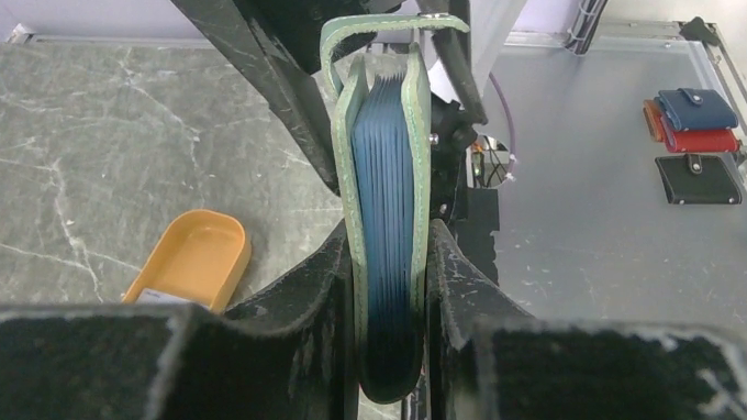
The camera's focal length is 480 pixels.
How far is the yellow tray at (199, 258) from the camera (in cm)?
60.8
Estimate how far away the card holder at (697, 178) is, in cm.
72.0
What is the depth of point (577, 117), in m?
0.77
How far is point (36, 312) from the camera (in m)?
0.04
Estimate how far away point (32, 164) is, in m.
0.68
